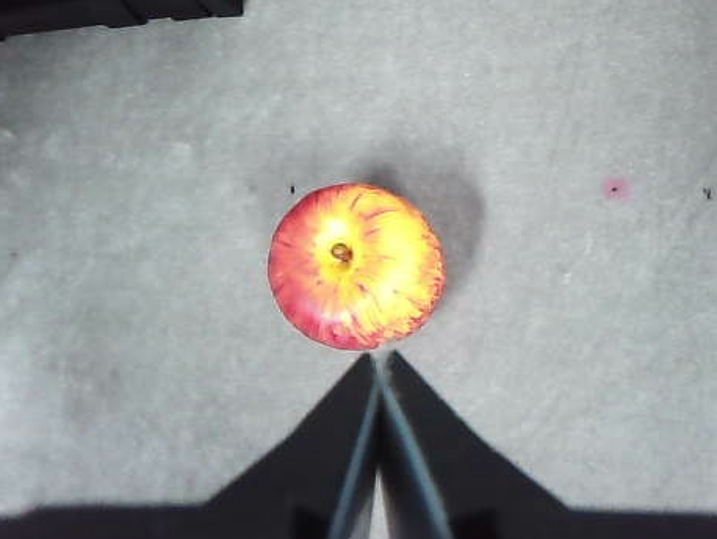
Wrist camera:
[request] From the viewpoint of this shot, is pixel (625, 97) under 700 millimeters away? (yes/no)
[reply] yes
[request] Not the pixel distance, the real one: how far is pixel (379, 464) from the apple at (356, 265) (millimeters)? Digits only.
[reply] 177
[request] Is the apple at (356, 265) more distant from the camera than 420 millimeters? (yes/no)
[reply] no
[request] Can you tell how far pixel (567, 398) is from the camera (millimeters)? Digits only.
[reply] 320
